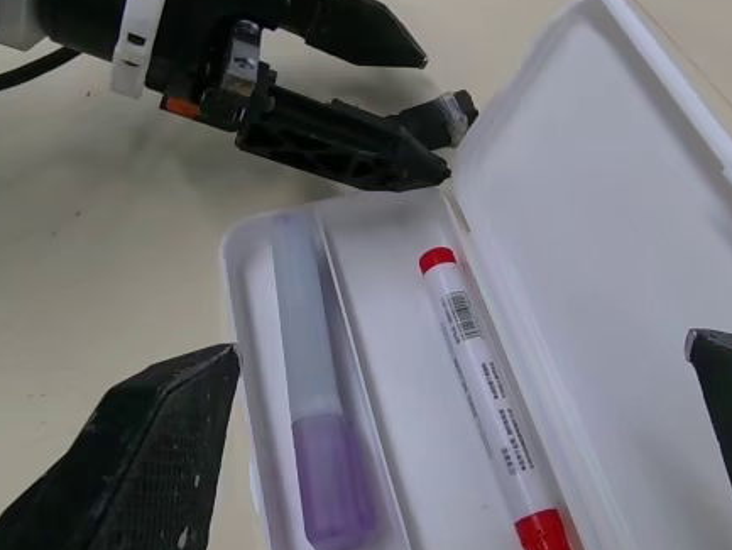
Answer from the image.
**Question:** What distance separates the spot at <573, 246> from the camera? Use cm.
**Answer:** 20.3 cm

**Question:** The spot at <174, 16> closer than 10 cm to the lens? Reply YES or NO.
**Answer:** NO

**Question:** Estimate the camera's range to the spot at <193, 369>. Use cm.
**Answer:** 8.6 cm

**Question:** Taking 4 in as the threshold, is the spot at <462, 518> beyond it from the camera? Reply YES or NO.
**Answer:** YES

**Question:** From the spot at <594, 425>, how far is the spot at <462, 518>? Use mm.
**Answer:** 50 mm

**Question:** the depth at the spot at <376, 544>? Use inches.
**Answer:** 7.8 in

